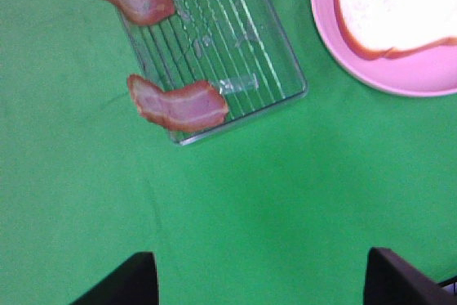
Operator: A point further along the ray from the strip at (193, 108) past the bread slice at (392, 26) lies on which side of the bread slice at (392, 26), right or left?
Robot: right
Operator: Turn the photo upside down with a half-turn. Is the strip at (193, 108) then to the right or left of the bread slice at (392, 26)?
Robot: right
Operator: Imagine arms parked at each side of the frame. Which arm, left or right, would need to stretch less to reach the round pink plate at (437, 71)?
Robot: right
